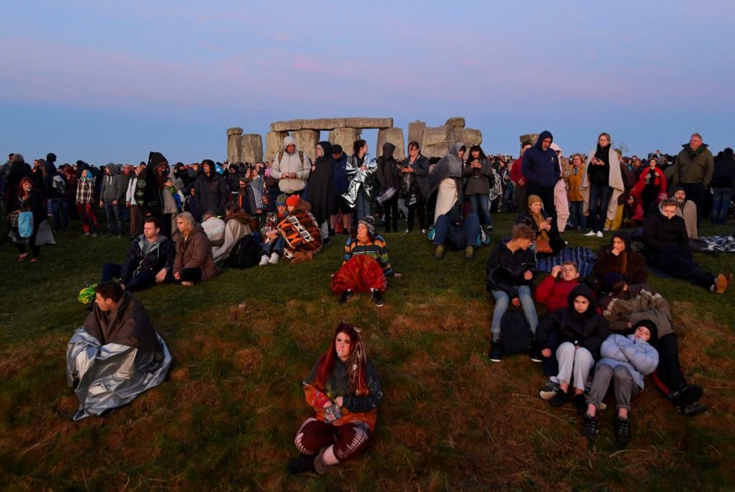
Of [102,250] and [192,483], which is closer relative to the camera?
[192,483]

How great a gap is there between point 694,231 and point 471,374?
21.9ft

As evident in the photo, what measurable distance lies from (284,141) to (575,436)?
25.3 metres

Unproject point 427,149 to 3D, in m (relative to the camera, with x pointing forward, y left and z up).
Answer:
(25.28, -2.68, 4.31)

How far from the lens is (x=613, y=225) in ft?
41.8

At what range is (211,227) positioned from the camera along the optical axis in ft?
34.1

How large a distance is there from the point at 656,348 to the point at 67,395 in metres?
6.67

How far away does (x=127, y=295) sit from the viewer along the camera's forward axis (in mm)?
6371

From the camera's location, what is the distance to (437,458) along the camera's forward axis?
218 inches

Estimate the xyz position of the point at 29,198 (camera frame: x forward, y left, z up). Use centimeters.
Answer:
(1284, 768, 107)

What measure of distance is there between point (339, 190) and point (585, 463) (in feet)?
26.5

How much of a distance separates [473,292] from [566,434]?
2.86 meters

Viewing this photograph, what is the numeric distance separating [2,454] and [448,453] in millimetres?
4372

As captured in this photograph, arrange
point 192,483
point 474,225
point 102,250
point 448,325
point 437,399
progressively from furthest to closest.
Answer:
point 102,250 → point 474,225 → point 448,325 → point 437,399 → point 192,483

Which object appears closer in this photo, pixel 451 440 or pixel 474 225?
pixel 451 440

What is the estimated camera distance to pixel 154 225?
29.2ft

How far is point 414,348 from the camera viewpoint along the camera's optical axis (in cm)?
707

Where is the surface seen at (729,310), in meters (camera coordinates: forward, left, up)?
(7.74, -4.97, -0.88)

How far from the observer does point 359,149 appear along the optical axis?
41.2 feet

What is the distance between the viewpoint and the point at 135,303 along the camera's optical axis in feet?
20.9

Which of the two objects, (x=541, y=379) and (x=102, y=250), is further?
(x=102, y=250)

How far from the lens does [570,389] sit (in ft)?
20.5

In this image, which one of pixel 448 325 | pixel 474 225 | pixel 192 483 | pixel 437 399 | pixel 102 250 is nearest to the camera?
pixel 192 483
